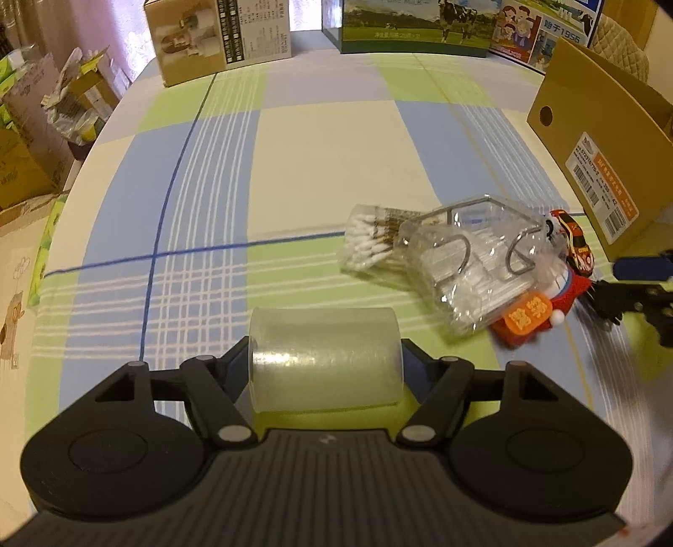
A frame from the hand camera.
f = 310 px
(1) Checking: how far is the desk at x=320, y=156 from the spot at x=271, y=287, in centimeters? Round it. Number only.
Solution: 13
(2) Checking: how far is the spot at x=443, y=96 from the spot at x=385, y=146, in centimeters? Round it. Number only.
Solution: 14
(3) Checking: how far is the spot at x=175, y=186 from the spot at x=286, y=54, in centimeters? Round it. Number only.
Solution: 26
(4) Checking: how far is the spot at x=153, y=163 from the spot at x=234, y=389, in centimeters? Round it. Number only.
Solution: 24
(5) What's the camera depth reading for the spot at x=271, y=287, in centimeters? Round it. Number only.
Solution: 19
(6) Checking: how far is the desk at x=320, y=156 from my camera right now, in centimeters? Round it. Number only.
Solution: 25
